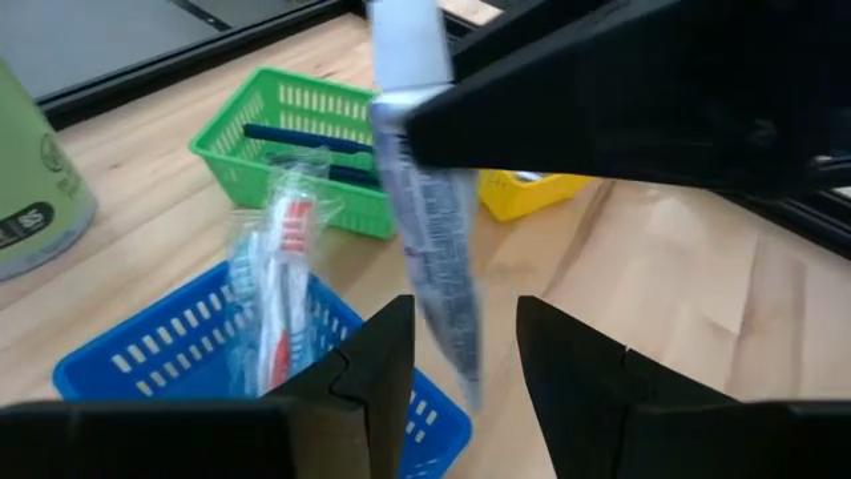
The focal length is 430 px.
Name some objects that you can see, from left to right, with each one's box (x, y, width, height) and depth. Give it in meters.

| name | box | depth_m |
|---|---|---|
| green canister | [0, 59, 96, 220] | 0.255 |
| blue plastic basket | [53, 263, 419, 216] | 0.225 |
| green plastic basket | [189, 68, 206, 170] | 0.354 |
| wrapped toothbrush | [227, 210, 36, 187] | 0.211 |
| wrapped toothbrush | [230, 149, 112, 248] | 0.205 |
| dark blue pen | [243, 124, 129, 30] | 0.328 |
| dark blue pen | [266, 153, 114, 35] | 0.351 |

